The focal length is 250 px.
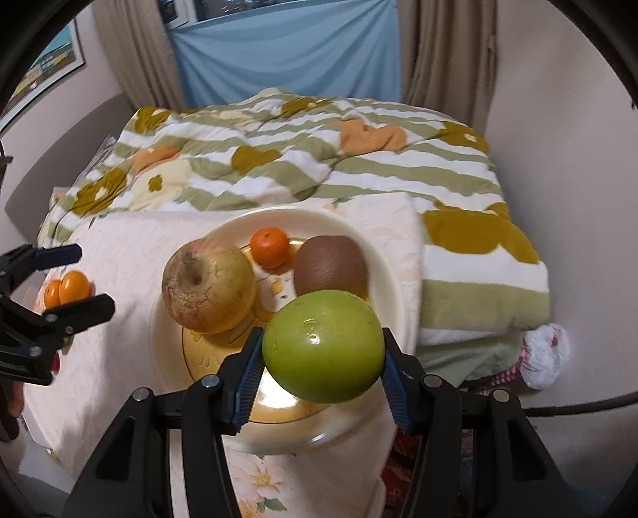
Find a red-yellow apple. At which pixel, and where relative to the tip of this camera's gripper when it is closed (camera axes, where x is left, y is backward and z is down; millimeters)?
(207, 285), offset (73, -17, -28)

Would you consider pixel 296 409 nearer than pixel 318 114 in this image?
Yes

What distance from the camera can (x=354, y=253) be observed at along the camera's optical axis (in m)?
0.171

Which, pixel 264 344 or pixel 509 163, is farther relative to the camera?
pixel 509 163

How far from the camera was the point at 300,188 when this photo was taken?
0.540 meters

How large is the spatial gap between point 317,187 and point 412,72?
0.896m

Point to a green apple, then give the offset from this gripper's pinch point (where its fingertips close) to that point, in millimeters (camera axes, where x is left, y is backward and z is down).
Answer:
(323,347), offset (0, 40, -9)

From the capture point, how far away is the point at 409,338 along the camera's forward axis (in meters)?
0.158

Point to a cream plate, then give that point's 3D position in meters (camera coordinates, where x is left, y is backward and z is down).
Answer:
(359, 235), at (-0.031, -0.191, -0.029)

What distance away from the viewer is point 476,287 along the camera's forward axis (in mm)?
310

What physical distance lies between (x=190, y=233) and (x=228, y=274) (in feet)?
0.517

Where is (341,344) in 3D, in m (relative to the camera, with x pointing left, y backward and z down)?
(-0.008, -0.090, 0.027)

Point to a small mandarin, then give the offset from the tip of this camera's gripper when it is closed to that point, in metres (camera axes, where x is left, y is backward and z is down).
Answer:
(270, 247), offset (0.041, -0.069, -0.057)

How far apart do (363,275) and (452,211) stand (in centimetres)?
33.0

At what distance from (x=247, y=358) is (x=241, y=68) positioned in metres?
1.595

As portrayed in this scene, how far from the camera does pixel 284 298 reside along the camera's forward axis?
0.658 ft

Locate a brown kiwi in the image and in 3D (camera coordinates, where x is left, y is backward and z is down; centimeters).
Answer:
(331, 265), at (-0.8, -16.7, -0.5)

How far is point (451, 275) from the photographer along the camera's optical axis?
1.081 feet

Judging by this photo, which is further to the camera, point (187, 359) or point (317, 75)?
point (317, 75)

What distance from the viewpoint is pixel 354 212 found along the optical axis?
0.251 meters

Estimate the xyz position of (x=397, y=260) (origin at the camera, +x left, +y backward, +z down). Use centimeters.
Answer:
(-6.6, -20.3, -1.0)

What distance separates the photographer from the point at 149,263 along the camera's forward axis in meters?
0.248
